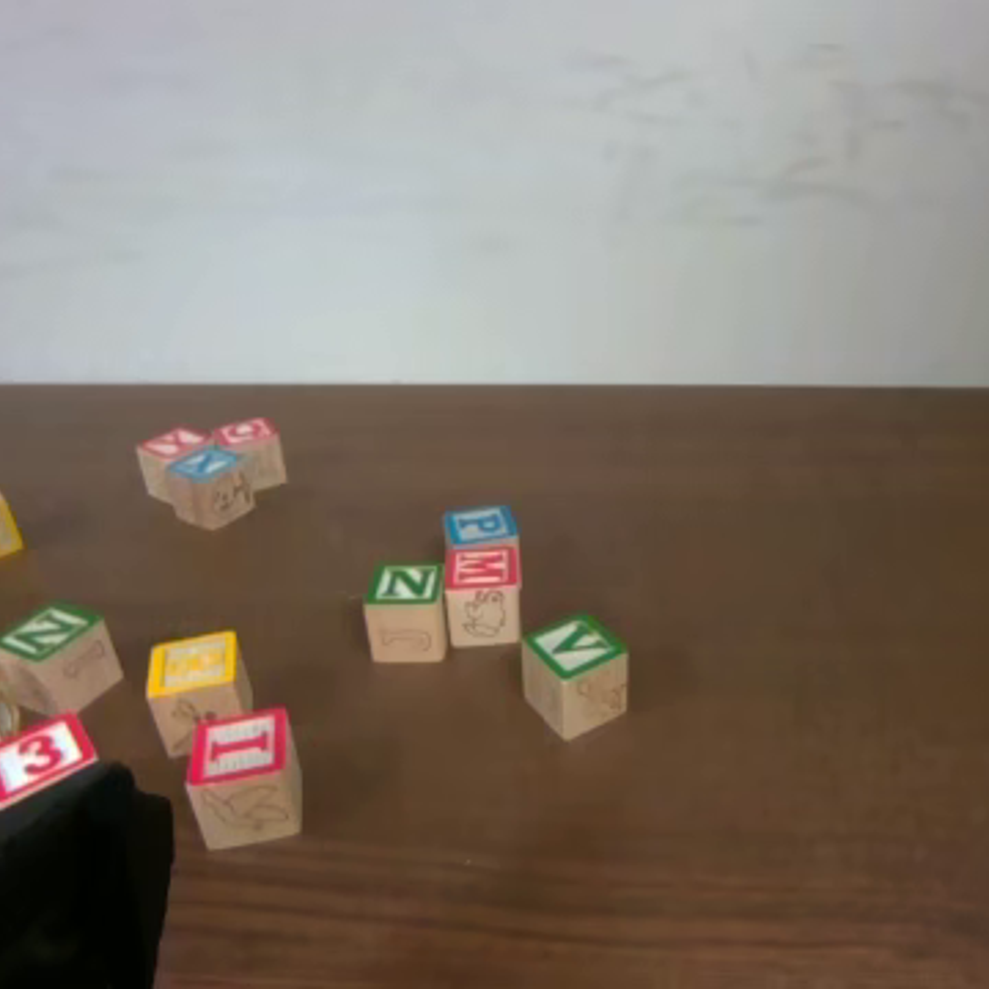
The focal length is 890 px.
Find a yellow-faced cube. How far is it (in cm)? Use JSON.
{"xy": [199, 690], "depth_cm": 31.9}
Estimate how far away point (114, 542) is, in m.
0.460
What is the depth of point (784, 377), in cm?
62.0
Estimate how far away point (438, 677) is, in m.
0.365
